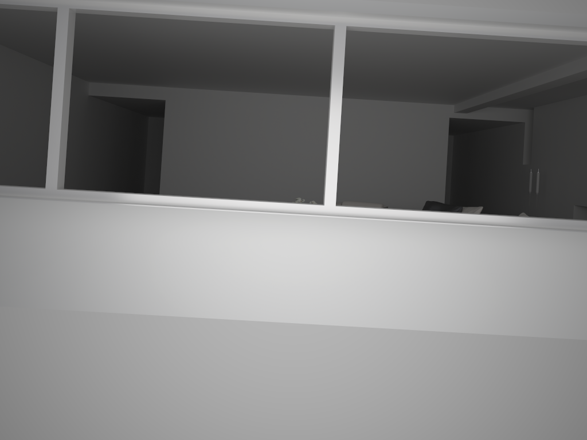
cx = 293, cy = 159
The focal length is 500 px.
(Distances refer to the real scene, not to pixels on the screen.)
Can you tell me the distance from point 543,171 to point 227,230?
6657 mm

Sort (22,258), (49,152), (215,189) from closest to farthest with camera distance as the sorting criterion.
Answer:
(49,152), (22,258), (215,189)

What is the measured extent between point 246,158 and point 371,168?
2.30 metres

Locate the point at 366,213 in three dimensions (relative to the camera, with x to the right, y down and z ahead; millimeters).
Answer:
(513, 383, 3541)

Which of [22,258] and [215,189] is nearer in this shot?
[22,258]

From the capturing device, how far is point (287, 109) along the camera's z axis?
9.24m

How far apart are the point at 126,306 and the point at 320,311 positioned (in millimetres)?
1470

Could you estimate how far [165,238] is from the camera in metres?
3.83

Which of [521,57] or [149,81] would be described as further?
[149,81]

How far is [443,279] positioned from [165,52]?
13.9ft

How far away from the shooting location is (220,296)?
384cm

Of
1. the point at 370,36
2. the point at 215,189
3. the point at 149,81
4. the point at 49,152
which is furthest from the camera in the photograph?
the point at 215,189

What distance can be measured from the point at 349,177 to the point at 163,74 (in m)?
3.75

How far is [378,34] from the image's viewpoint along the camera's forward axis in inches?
189

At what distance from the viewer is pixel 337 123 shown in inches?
140

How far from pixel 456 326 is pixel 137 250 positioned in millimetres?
2496

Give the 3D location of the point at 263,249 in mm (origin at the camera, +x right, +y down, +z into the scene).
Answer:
(-225, 686, 3845)

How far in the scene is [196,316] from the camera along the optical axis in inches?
151

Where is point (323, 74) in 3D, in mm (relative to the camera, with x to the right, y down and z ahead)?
(413, -1186, 7065)

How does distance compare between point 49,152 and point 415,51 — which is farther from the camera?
point 415,51

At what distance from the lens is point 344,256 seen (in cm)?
385

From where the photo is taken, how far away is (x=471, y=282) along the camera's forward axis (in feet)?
12.7

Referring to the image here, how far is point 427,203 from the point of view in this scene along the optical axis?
7196 mm
